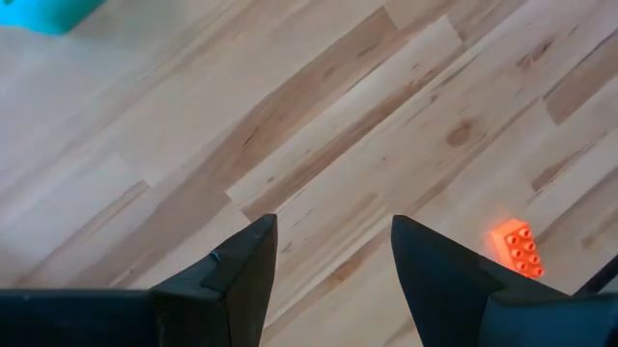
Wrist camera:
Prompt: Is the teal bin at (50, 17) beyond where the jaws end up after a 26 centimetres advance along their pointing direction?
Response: no

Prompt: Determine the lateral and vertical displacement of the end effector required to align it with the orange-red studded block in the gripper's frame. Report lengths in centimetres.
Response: right 20.2 centimetres, then down 11.7 centimetres

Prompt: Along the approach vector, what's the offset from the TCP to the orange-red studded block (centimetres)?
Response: 19.0 centimetres

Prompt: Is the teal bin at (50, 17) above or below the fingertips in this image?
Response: above

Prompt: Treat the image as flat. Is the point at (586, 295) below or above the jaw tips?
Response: below

